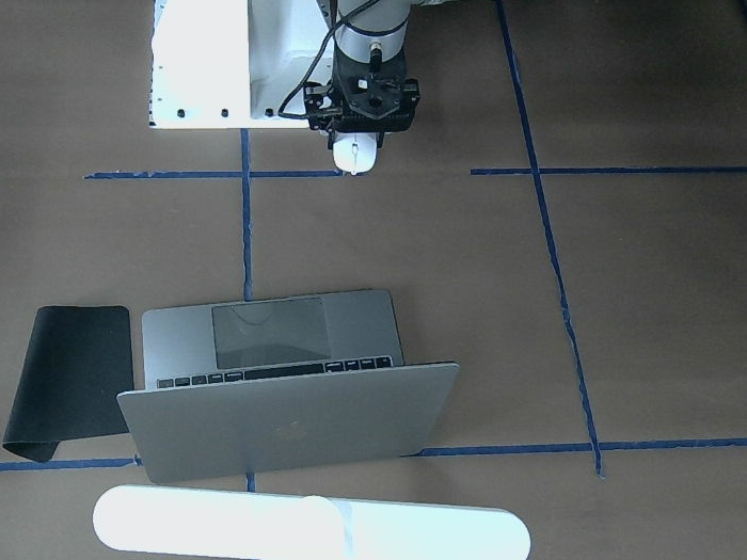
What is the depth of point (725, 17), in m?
1.17
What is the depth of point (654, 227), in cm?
99.4
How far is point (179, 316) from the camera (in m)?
0.89
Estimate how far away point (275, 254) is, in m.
0.95
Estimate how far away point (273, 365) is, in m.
0.88
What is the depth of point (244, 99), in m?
1.00
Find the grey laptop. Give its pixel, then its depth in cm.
(276, 387), 65.2 cm
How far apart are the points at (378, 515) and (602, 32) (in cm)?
99.3
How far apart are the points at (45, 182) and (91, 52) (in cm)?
23.9
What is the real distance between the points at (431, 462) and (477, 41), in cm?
67.9
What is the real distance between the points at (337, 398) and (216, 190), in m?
0.43
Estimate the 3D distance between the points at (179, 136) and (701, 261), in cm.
71.9
